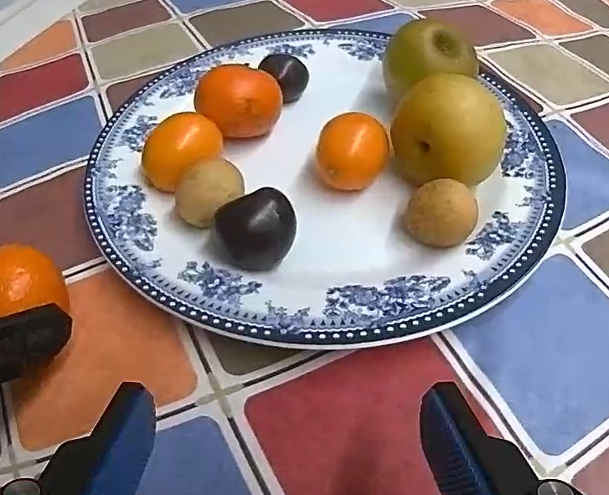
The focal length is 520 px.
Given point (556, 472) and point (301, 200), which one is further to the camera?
point (301, 200)

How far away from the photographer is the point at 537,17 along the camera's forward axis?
356 millimetres

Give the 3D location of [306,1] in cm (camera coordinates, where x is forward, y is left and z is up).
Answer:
(36.9, -0.2, 19.1)

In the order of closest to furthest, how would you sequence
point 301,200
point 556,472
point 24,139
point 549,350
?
point 556,472 → point 549,350 → point 301,200 → point 24,139

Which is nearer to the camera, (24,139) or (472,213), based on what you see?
(472,213)

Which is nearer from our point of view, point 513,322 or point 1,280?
point 1,280

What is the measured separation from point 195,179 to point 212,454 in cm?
10.2

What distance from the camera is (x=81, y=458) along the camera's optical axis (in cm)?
8.6

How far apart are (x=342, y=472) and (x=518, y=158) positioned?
0.514 feet

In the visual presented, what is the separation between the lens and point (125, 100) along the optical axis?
0.255m

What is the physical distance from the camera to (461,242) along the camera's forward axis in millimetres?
188

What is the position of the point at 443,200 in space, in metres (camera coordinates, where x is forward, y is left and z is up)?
(0.184, -0.051, 0.017)

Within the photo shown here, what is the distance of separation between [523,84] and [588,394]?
0.658 ft

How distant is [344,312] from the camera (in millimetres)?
167

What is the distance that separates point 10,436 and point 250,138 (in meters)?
0.169

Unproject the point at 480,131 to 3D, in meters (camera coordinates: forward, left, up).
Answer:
(0.189, -0.068, 0.045)

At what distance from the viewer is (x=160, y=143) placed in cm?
20.8

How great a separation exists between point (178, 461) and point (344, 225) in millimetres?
109

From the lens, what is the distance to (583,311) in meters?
0.177

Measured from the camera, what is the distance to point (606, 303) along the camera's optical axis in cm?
17.8

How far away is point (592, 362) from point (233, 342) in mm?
129

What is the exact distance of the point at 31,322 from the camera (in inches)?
5.47

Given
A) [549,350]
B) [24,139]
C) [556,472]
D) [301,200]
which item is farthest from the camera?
[24,139]
